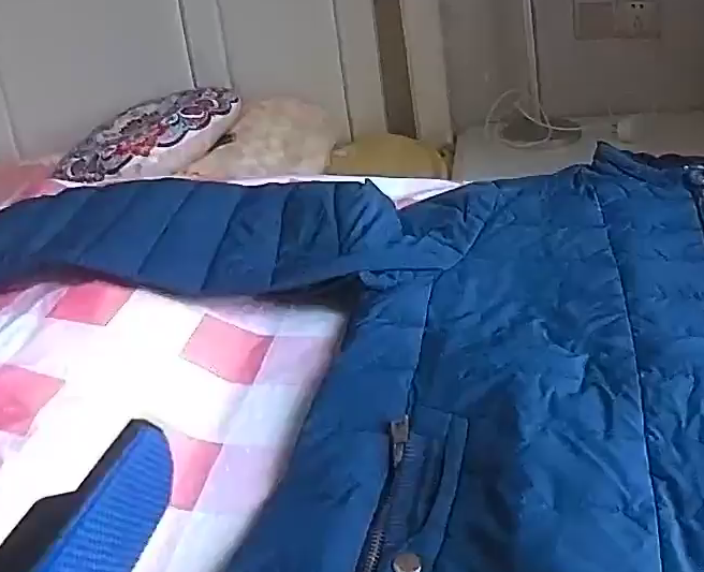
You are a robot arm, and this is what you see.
Prompt: Estimate depth: point x=501, y=194.
Response: approximately 57.5 centimetres

Prompt: point x=455, y=418 vs point x=678, y=130, which is further away
Response: point x=678, y=130

Prompt: Determine whether point x=101, y=399 is positioned farther from the camera than point x=323, y=148.
Response: nope

Prompt: Please tell me the depth of point x=59, y=34 as seen from the camera.
Response: approximately 129.6 centimetres

Prompt: Between point x=678, y=130 and point x=54, y=145, how far is it?
Response: approximately 134.8 centimetres

Prompt: Compute the norm of the vector from point x=101, y=399 to point x=455, y=418.
Response: approximately 21.3 centimetres

